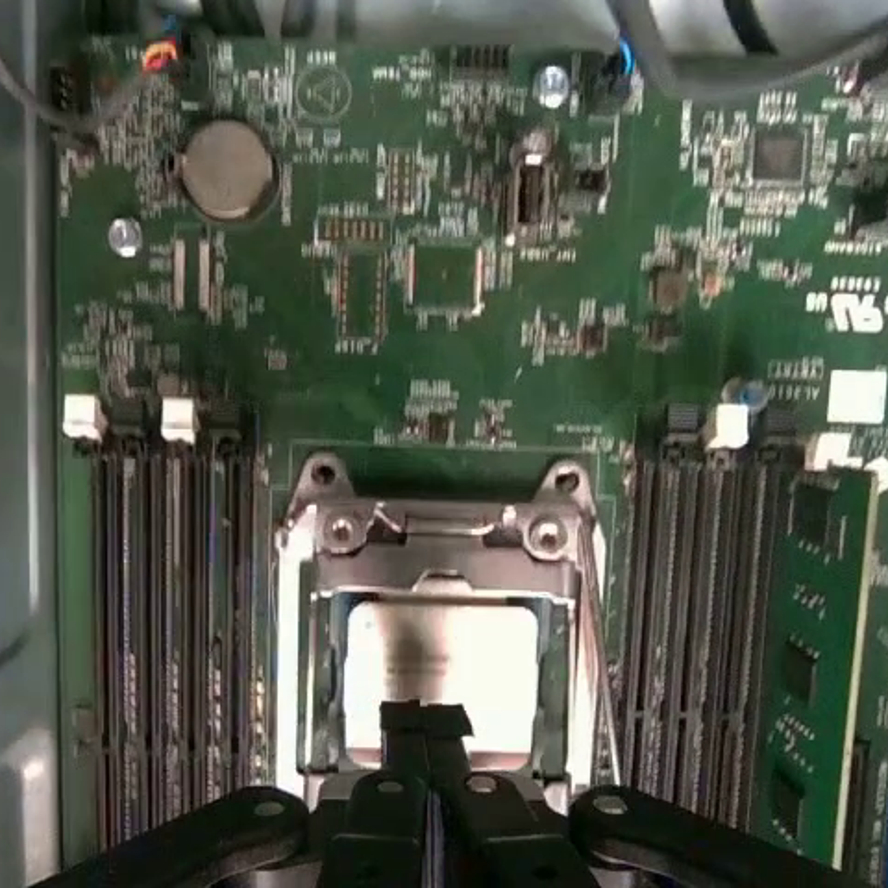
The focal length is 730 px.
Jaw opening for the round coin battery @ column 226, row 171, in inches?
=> 0.8 inches
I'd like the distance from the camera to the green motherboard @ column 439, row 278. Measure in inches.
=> 6.6 inches
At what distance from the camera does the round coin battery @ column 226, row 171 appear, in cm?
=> 16.0 centimetres
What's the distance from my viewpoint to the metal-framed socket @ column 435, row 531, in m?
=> 0.167 metres
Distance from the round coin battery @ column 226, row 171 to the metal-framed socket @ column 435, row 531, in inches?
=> 3.6 inches
